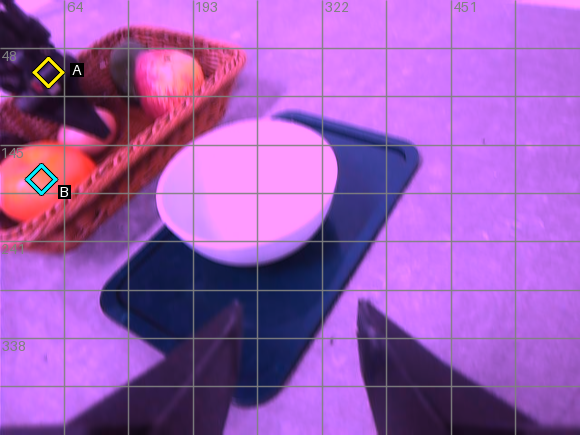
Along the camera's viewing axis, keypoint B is 12.6 in out.
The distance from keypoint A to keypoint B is 3.5 in.
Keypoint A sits 13.1 in from the camera.
